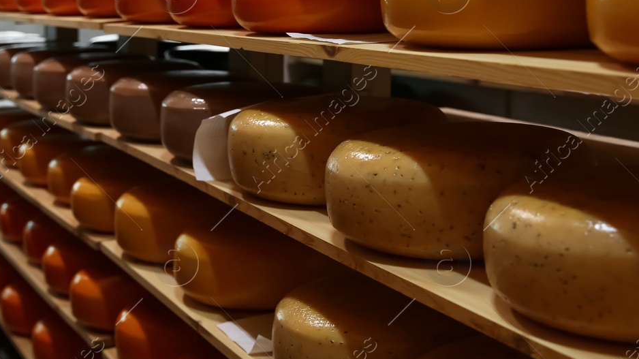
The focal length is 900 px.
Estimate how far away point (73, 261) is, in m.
2.80
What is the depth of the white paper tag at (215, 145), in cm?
183.3
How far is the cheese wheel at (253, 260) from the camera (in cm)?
188.6
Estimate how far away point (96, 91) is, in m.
2.60
